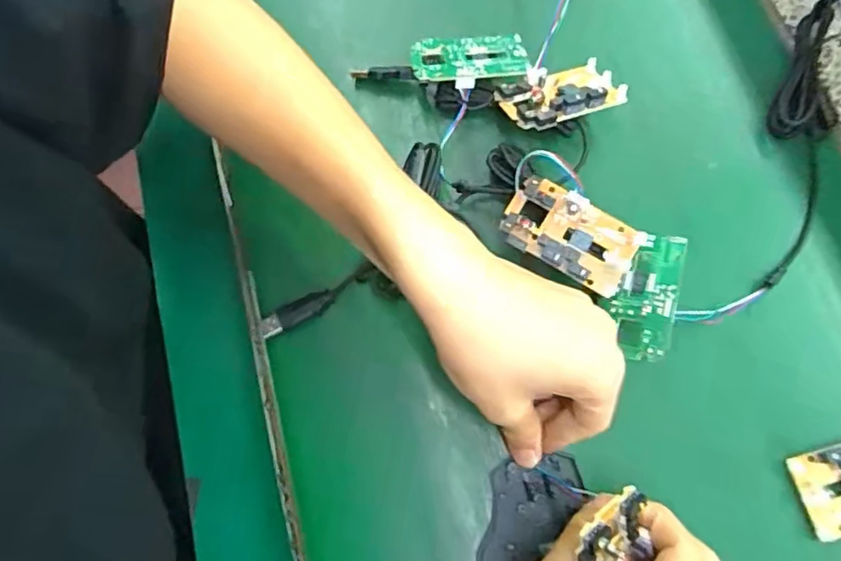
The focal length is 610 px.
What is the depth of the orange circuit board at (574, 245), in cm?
36.2
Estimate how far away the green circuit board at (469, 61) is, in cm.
40.8
